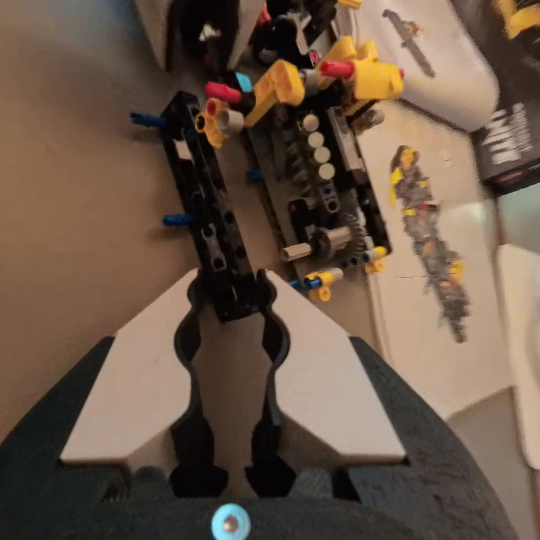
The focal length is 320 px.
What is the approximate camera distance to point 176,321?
9.6 centimetres

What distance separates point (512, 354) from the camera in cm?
33.0

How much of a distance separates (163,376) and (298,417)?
0.115 ft

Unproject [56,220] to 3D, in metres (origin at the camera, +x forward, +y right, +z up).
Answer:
(0.121, -0.087, 0.019)

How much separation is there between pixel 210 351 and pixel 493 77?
40.8cm

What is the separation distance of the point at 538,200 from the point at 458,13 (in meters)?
0.247

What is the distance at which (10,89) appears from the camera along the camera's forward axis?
12.4 centimetres

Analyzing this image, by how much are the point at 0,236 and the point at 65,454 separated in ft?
0.306

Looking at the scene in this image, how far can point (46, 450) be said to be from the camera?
0.055m

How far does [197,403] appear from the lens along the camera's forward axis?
7.0 centimetres

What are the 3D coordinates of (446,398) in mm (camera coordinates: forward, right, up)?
(249, 133, -101)

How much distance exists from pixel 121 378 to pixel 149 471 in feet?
0.091

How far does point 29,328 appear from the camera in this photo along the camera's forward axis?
106mm

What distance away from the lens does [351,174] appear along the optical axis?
0.170 meters

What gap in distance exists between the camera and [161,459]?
0.202 feet

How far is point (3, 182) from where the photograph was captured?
11.4cm

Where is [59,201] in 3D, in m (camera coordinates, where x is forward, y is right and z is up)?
(0.124, -0.086, 0.027)

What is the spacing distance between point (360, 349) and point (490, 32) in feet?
1.428
